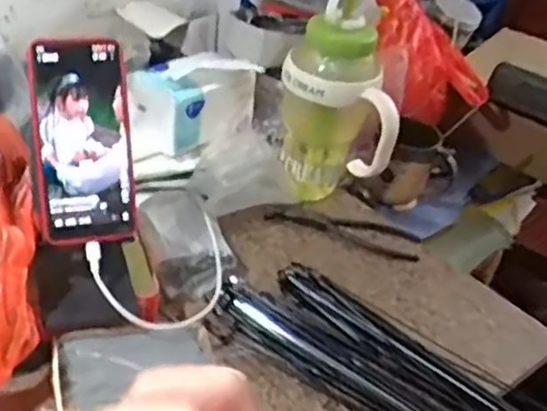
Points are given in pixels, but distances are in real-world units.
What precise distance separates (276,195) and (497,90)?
43.1 centimetres

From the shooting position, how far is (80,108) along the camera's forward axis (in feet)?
1.776

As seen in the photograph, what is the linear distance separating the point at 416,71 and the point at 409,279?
16.14 inches

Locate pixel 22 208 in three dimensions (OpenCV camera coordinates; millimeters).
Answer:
(-207, 2, 541)

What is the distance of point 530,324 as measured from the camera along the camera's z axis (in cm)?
72.7

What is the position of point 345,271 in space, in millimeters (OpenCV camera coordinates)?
(78, 72, 763)

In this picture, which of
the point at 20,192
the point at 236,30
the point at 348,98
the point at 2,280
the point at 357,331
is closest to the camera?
the point at 2,280

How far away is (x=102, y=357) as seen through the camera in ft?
1.786

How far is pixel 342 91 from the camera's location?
2.381 feet

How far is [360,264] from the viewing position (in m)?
0.772

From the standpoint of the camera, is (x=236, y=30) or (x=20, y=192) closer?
(x=20, y=192)

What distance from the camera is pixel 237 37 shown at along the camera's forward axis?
0.920 meters

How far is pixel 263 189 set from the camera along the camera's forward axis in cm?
78.7

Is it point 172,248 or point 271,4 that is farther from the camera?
point 271,4

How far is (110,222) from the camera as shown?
21.86 inches

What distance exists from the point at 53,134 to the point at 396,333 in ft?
1.182

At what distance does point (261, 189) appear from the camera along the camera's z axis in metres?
0.785

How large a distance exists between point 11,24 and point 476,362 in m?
0.675

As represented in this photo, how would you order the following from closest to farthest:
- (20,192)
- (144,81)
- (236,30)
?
1. (20,192)
2. (144,81)
3. (236,30)

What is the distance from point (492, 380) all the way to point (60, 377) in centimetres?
38.8

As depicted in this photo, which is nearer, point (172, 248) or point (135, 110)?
point (172, 248)

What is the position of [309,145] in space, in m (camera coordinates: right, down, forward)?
(0.043, -0.074, 0.854)
